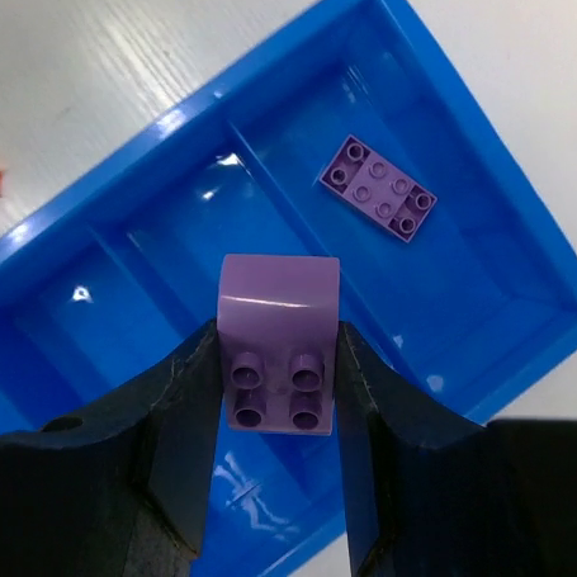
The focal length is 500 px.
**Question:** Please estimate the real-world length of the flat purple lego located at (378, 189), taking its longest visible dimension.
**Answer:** 6.3 cm.

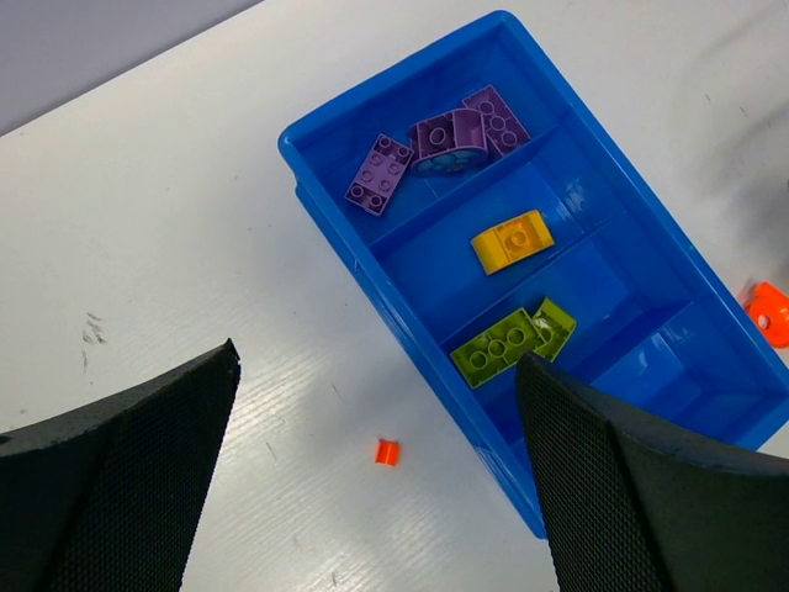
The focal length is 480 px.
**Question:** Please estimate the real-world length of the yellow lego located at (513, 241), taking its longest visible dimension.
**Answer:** 6.1 cm.

